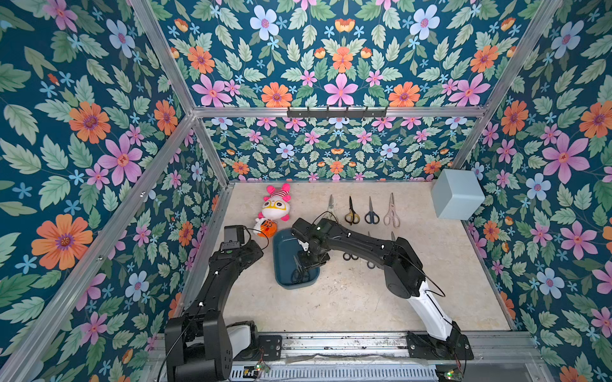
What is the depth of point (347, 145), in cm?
110.6
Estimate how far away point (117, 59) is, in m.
0.646
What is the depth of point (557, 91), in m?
0.686
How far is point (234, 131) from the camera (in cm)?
104.3
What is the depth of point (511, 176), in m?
0.858
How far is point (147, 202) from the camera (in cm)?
74.7
